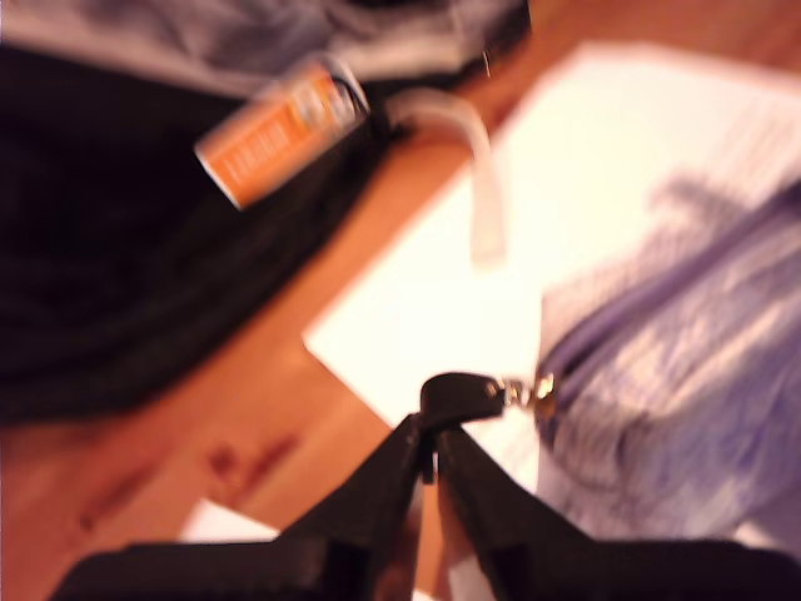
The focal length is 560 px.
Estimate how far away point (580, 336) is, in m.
0.224
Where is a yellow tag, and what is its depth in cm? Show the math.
Pixel: (270, 138)
Opposite edges: (215, 182), (349, 79)
Size in pixels = sqrt((349 - 215)^2 + (182 - 79)^2) = 169 px
True size: about 10.5 cm
Distance = focal length * true size / size in pixels = 560 * 10.5 / 169 = 34.8 cm
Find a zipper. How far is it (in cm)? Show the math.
Pixel: (577, 357)
Opposite edges: (535, 412), (751, 212)
Size in pixels = sqrt((751 - 535)^2 + (412 - 212)^2) = 294 px
True size: about 11.9 cm
Distance = focal length * true size / size in pixels = 560 * 11.9 / 294 = 22.7 cm
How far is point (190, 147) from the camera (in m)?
0.330
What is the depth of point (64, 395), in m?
0.275
